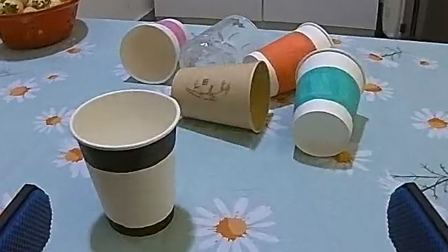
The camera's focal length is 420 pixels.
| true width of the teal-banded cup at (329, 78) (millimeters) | 60 |
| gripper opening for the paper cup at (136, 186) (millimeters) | 60 |
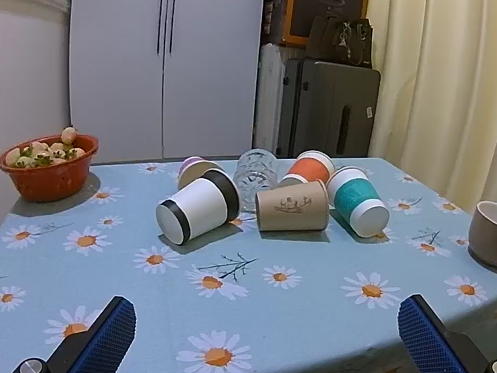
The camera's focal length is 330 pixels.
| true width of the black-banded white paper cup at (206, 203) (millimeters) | 62 |
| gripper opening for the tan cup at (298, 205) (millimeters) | 60 |
